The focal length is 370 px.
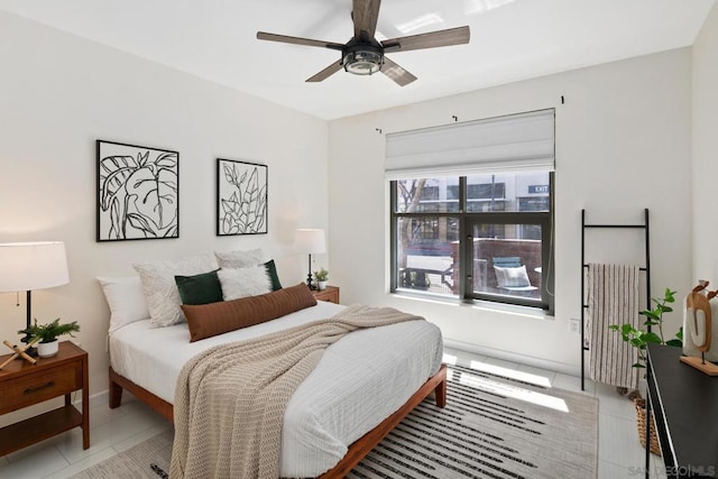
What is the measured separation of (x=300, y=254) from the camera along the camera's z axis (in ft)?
14.1

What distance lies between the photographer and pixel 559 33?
2500mm

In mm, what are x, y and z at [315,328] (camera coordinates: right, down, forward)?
(-282, 580, 2395)

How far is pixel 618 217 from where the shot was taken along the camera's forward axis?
2939 millimetres

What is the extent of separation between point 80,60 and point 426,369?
10.6ft

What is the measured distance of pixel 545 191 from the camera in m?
3.40

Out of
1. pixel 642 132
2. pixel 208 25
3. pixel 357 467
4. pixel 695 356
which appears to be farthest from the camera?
pixel 642 132

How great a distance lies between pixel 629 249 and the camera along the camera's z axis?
2.90 m

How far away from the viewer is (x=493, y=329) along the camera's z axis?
11.7 feet

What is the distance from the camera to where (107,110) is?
272 cm

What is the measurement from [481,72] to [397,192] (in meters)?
1.60

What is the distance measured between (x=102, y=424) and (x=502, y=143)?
3.87m

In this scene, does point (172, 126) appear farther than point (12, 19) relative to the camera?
Yes

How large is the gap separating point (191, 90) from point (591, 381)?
422 centimetres

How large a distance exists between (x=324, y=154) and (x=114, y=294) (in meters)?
2.85

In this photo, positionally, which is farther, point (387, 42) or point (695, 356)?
point (387, 42)

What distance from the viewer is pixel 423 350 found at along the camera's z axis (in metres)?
2.39

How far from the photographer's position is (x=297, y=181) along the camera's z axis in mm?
4309

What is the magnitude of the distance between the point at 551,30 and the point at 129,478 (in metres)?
3.71

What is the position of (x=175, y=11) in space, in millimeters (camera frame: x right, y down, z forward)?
(-1129, -1402, 2254)

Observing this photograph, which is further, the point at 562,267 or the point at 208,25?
the point at 562,267

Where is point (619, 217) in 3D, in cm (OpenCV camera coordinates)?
(209, -18, 294)

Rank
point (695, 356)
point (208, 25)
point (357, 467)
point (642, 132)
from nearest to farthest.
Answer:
point (695, 356) → point (357, 467) → point (208, 25) → point (642, 132)
